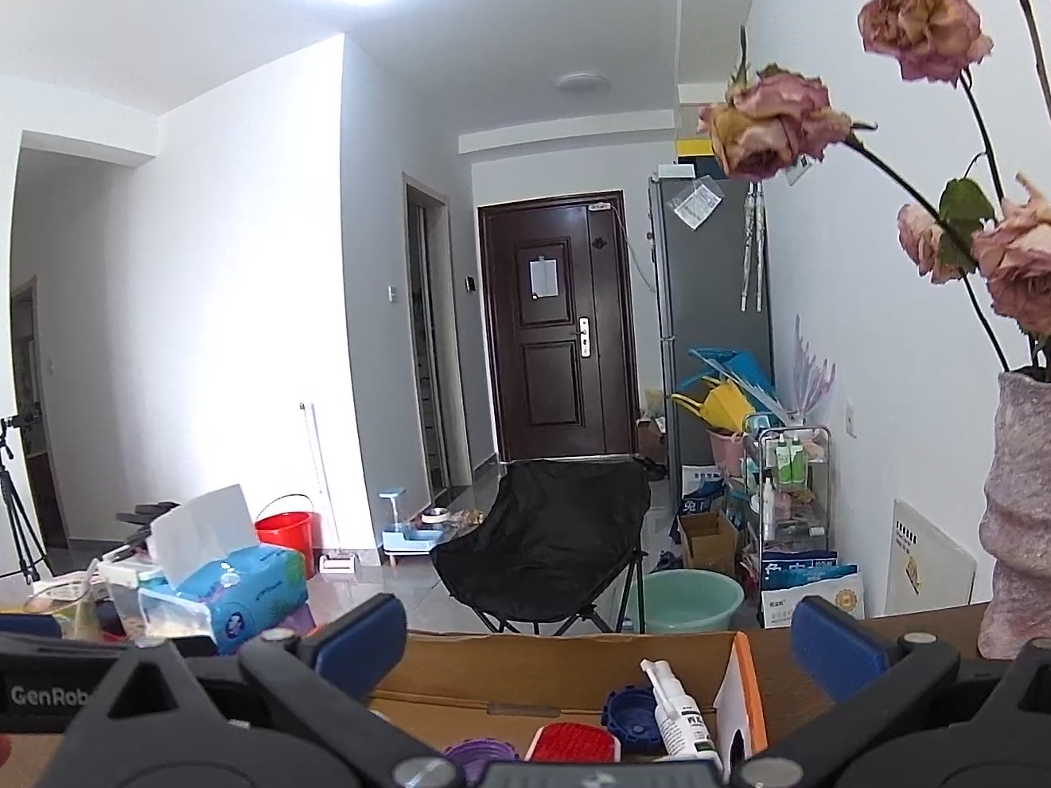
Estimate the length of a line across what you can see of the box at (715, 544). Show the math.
Physical size ≈ 18.9 cm
Endpoints: (686, 549), (736, 542)
Size in pixels = sqrt((736 - 686)^2 + (549 - 542)^2) = 50 px
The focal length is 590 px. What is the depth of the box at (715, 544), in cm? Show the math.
Distance from the camera = focal length * physical size / size in pixels = 590 * 18.9 / 50 = 223.0 cm
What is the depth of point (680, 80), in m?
3.076
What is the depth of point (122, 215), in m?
2.439
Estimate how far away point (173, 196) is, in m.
2.396
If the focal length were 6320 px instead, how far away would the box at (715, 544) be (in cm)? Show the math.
Distance from the camera = focal length * physical size / size in pixels = 6320 * 18.9 / 50 = 2389.0 cm
